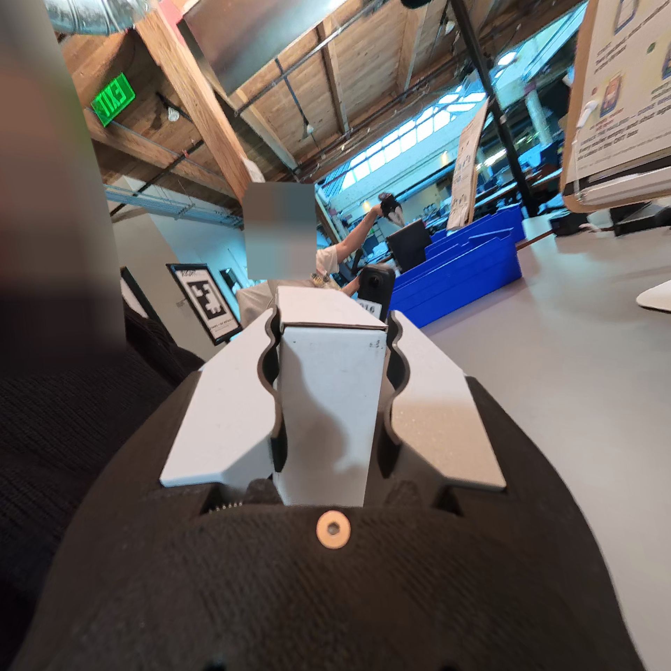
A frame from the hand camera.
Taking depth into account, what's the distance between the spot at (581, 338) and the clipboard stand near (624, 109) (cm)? 21.7cm
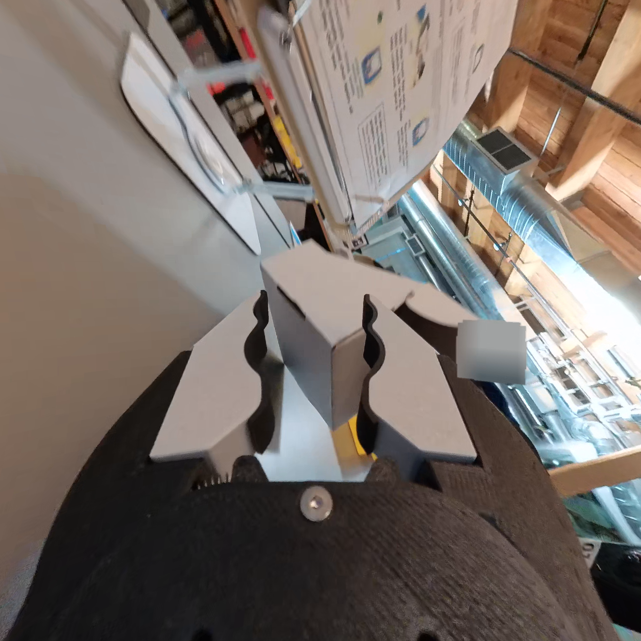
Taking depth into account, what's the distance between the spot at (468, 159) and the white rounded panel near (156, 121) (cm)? 389.0cm
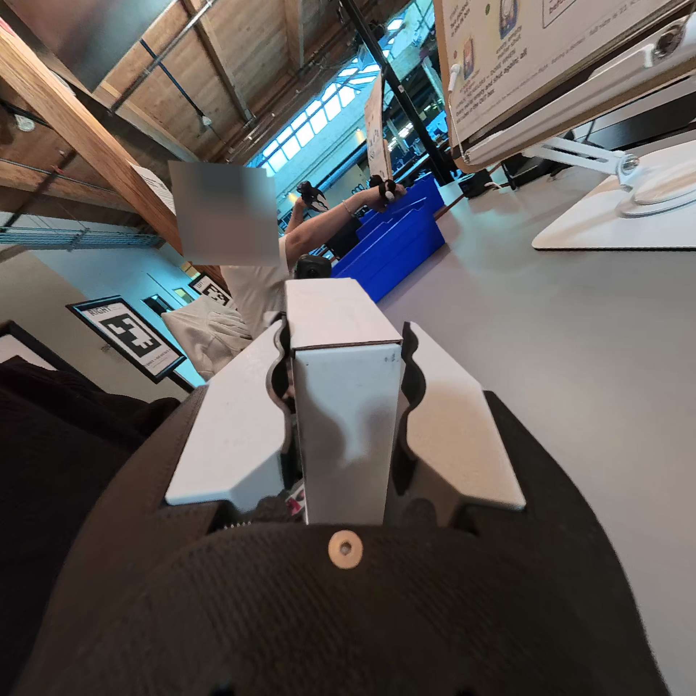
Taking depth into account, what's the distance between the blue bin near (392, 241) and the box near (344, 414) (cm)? 53.4cm
